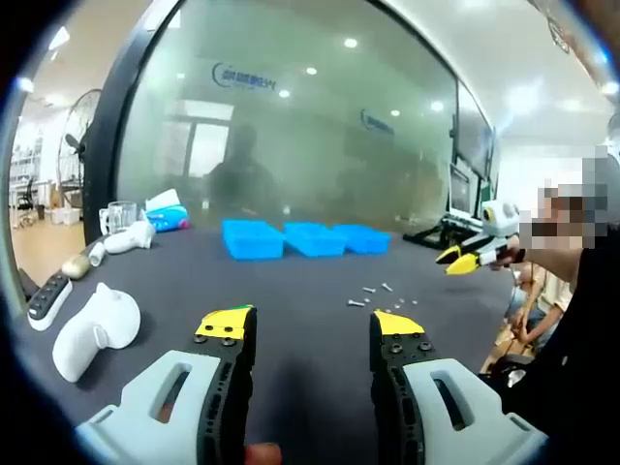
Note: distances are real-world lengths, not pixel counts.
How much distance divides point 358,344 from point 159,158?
727 mm

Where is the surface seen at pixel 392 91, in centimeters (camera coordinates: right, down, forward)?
(42.3, -75.6, 90.1)

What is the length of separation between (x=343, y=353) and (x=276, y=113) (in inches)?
29.23

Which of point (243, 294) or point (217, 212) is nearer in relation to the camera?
point (243, 294)

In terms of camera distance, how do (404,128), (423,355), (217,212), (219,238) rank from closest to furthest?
(423,355), (219,238), (217,212), (404,128)

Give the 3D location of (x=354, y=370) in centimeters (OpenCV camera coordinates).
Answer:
(3.9, 14.9, 17.4)

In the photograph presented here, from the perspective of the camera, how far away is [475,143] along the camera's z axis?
0.751 m

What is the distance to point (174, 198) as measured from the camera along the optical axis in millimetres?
517

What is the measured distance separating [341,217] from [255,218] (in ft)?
1.155

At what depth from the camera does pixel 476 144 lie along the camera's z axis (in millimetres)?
760

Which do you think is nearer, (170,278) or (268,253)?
(170,278)

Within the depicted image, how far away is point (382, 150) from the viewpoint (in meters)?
0.909

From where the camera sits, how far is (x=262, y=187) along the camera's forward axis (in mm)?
677

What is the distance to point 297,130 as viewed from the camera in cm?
70.6

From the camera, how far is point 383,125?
0.895 m

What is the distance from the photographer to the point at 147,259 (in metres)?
0.313

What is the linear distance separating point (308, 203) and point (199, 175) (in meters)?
0.407
